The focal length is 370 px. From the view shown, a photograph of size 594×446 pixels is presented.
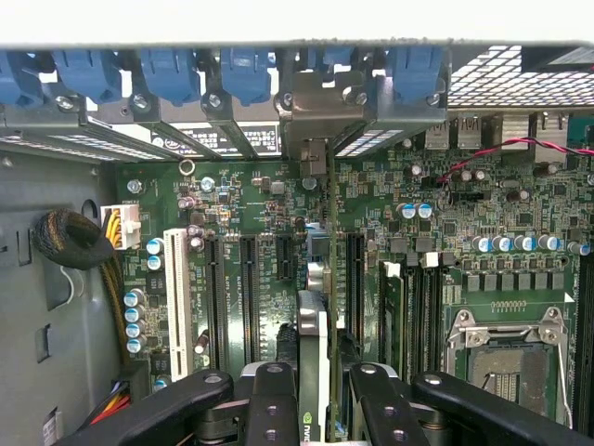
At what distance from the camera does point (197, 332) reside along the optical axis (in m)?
0.217

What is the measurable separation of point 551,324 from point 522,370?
1.32 inches

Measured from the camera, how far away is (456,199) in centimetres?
21.3

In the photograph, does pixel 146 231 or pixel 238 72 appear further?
pixel 146 231

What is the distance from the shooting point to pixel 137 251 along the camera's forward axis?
21.2cm

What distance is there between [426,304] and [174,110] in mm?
180

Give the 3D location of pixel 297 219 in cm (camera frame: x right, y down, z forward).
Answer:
(0.1, -0.4, 21.4)

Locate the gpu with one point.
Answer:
(314, 372)

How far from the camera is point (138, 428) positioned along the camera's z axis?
77 millimetres

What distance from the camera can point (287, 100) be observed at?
0.101 m

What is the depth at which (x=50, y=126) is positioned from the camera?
0.101 m

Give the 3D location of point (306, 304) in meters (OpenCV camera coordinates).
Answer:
(0.004, 0.032, 0.152)

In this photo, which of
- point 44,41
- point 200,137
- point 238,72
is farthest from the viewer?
point 200,137

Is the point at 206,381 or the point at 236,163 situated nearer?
the point at 206,381

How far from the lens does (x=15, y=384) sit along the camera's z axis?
140mm

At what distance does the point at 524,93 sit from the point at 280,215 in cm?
13.2

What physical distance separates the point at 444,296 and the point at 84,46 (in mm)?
214

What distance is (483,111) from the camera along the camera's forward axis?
18.2 cm
